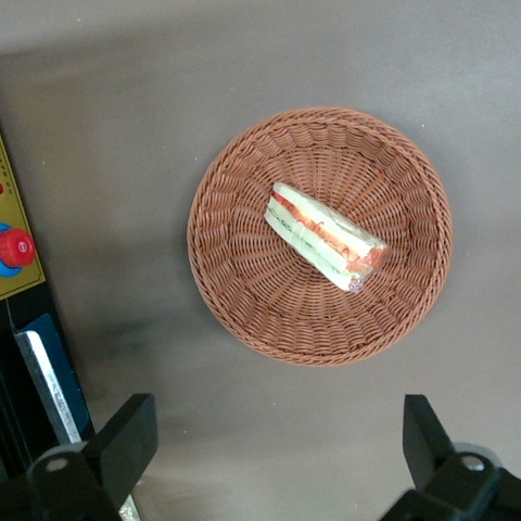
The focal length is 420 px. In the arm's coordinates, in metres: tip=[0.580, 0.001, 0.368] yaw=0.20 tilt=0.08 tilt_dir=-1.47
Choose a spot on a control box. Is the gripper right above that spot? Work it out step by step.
Control box: pixel (2, 229)
Going straight down, the gripper lands at: (303, 250)
Error right in the picture: about -0.313 m
Error up in the picture: about 0.027 m
Picture right, in the arm's axes = (cos(yaw), sin(yaw)) = (cos(0.20), sin(0.20)) = (0.980, 0.199)
Picture up, in the arm's axes = (-sin(yaw), cos(yaw)) = (-0.199, 0.980)
Move = error right * picture right + error up * picture up = -0.313 * (0.980, 0.199) + 0.027 * (-0.199, 0.980) = (-0.312, -0.036) m
Target = tip + move = (0.580, 0.001) + (-0.312, -0.036) = (0.268, -0.035) m
Distance to move = sqrt((-0.312)^2 + (-0.036)^2) = 0.314 m
Lined up (within 0.02 m)? 0.314 >= 0.02, so no
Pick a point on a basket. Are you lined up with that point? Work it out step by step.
Basket: pixel (317, 320)
Going straight down, the gripper lands at: (303, 250)
Error right in the picture: about 0.014 m
Error up in the picture: about -0.108 m
Picture right, in the arm's axes = (cos(yaw), sin(yaw)) = (cos(0.20), sin(0.20)) = (0.980, 0.199)
Picture up, in the arm's axes = (-sin(yaw), cos(yaw)) = (-0.199, 0.980)
Move = error right * picture right + error up * picture up = 0.014 * (0.980, 0.199) + (-0.108) * (-0.199, 0.980) = (0.035, -0.103) m
Target = tip + move = (0.580, 0.001) + (0.035, -0.103) = (0.615, -0.102) m
Distance to move = sqrt(0.035^2 + (-0.103)^2) = 0.109 m
Lined up (within 0.02 m)? 0.109 >= 0.02, so no
